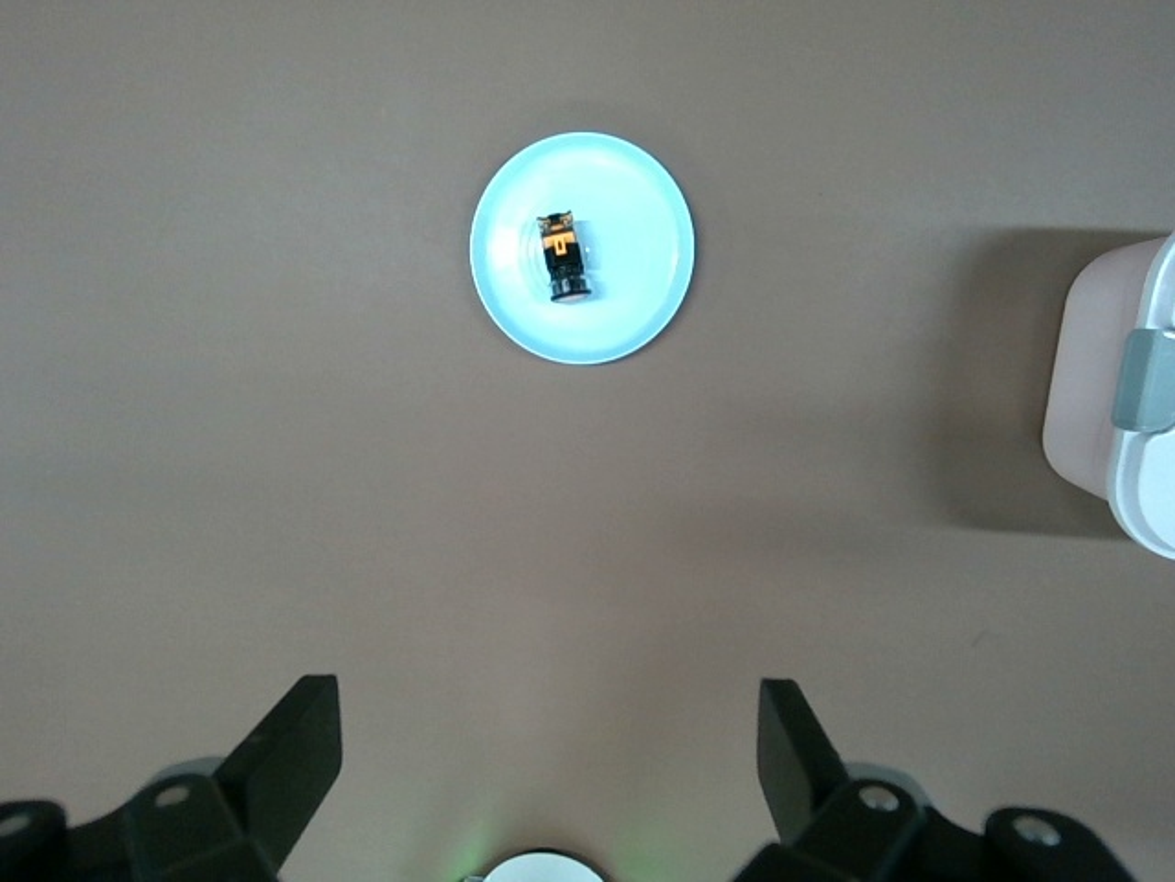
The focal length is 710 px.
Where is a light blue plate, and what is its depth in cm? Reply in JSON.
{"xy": [634, 225], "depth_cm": 59.4}
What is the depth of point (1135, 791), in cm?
66.7
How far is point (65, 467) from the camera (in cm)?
66.4
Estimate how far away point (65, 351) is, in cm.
64.4
